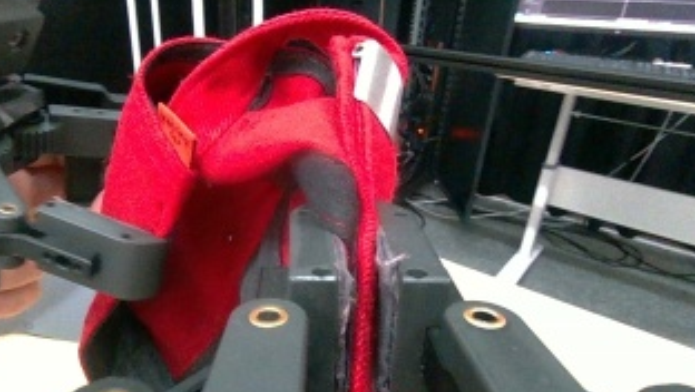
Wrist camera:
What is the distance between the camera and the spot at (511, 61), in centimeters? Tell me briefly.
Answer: The distance from the camera to the spot at (511, 61) is 119.0cm.
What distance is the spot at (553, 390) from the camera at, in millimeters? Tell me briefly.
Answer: The spot at (553, 390) has a depth from the camera of 57mm.
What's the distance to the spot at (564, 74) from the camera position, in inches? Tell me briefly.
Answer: The spot at (564, 74) is at a depth of 44.9in.
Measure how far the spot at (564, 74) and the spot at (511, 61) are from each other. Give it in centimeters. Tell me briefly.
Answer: The distance from the spot at (564, 74) to the spot at (511, 61) is 12.1cm.
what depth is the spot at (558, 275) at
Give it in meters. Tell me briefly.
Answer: The z-distance from the camera to the spot at (558, 275) is 1.851m.
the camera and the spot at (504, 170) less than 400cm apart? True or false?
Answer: true
